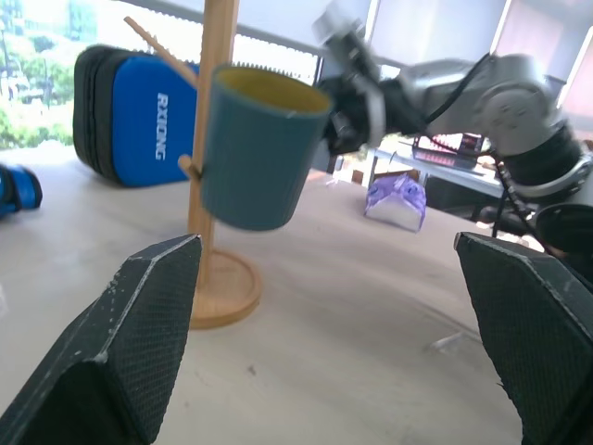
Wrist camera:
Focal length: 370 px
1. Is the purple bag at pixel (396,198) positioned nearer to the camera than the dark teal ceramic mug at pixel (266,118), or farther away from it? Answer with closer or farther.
farther
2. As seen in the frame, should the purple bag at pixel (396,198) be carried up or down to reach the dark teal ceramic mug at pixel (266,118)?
up
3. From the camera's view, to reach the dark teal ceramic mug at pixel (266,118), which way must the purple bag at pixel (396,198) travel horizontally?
left
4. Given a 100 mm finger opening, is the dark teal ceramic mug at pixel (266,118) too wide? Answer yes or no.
no
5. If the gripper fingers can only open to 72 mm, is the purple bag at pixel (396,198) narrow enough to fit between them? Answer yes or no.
no
